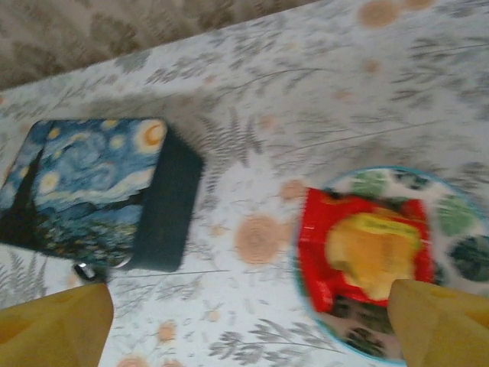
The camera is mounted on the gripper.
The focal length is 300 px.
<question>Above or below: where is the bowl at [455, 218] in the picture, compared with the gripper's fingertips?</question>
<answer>Above</answer>
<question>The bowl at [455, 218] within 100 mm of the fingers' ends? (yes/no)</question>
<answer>No</answer>
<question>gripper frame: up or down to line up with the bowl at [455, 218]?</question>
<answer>Down</answer>
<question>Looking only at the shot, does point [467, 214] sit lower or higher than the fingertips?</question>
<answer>Higher</answer>
